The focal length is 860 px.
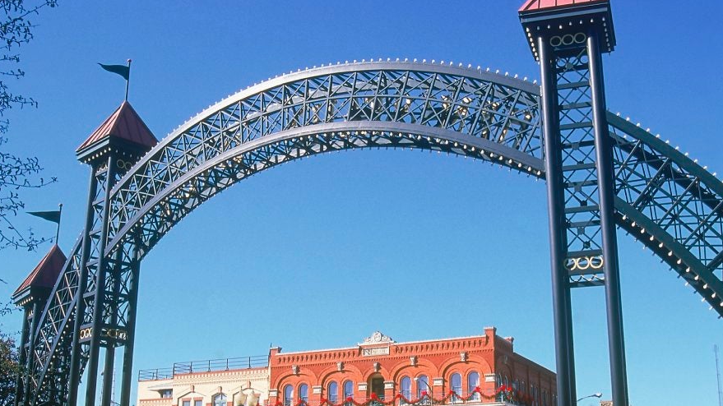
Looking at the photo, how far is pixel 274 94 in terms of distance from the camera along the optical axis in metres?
24.8

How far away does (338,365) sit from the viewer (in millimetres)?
51551

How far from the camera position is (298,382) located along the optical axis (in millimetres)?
52569

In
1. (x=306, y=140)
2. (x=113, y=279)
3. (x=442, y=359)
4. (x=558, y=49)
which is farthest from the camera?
(x=442, y=359)

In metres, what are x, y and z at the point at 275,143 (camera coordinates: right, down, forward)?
(-2.39, -1.65, 24.16)

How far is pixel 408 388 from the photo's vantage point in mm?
49593

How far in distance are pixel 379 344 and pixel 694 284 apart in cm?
3344

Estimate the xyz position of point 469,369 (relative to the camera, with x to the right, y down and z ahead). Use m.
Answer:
(6.06, 9.36, 48.10)

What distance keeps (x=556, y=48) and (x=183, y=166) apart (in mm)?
12594

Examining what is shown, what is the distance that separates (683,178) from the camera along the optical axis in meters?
19.2

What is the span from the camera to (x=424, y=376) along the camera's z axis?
49.1 m

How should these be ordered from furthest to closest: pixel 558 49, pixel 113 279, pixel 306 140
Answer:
1. pixel 113 279
2. pixel 306 140
3. pixel 558 49

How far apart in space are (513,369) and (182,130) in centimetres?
3048

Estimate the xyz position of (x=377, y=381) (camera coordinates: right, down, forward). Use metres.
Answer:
(0.93, 10.59, 50.90)

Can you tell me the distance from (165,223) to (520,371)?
30.1 m

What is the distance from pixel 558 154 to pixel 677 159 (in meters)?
2.93

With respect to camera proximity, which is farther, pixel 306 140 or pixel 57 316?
pixel 57 316

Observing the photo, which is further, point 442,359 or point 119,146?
point 442,359

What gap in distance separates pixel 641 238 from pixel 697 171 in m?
1.97

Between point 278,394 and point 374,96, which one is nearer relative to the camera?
point 374,96

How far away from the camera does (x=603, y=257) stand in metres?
17.2

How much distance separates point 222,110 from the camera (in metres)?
25.6

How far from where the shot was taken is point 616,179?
19.3m
